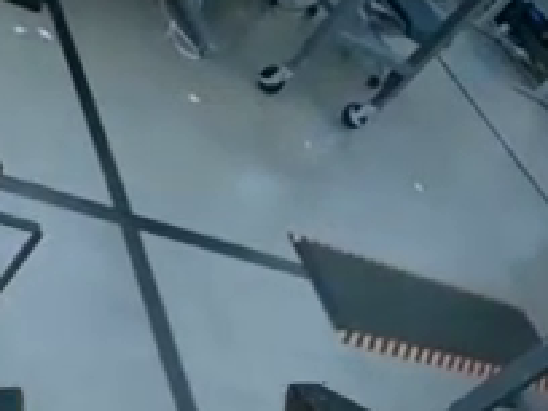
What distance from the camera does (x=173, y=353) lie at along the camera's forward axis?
232.8cm

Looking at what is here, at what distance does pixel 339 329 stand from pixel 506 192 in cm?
249.9

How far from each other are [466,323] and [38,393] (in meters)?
2.167

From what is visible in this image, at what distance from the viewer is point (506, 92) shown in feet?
22.202

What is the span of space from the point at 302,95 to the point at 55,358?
2514mm

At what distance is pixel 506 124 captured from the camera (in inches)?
244.08

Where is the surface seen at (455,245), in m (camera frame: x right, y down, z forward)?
(0.777, 0.191, 4.192)

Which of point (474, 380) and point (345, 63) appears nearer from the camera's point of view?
point (474, 380)

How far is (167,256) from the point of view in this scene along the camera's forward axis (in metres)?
2.642

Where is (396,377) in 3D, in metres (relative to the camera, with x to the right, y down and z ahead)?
(0.386, 0.575, 3.018)

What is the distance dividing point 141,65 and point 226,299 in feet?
3.938

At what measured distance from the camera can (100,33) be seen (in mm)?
3424

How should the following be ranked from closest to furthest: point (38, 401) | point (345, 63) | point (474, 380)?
1. point (38, 401)
2. point (474, 380)
3. point (345, 63)

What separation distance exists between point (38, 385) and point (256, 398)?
71.1cm

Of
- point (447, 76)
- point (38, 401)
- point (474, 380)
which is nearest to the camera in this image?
point (38, 401)

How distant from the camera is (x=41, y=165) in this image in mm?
2552

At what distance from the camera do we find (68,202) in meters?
2.511

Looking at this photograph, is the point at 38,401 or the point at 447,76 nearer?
the point at 38,401

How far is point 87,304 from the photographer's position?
2.242 metres

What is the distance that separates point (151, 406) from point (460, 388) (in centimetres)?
149.2

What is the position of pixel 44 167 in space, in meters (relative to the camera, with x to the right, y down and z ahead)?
(-0.689, -0.116, 2.551)

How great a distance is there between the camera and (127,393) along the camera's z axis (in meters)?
2.104
